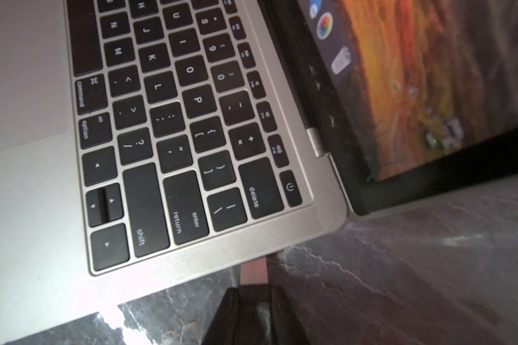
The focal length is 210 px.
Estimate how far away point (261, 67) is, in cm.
11.3
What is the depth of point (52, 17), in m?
0.120
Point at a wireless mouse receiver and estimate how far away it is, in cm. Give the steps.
Position in the image: (254, 271)
Opposite edges: (240, 273), (267, 270)
Apparent span = √((267 − 240)² + (273 − 270)²) = 27 px
Real span ≈ 1.2 cm
Distance = focal length × real span / apparent span = 210 × 1.2 / 27 = 9.3 cm
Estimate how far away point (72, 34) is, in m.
0.117
